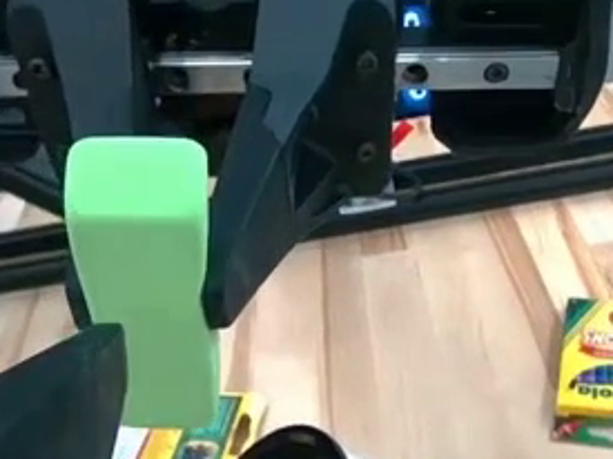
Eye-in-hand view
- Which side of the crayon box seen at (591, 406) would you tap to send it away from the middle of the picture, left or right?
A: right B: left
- B
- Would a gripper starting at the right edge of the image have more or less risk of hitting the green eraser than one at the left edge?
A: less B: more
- A
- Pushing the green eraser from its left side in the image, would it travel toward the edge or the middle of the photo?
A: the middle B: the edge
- A
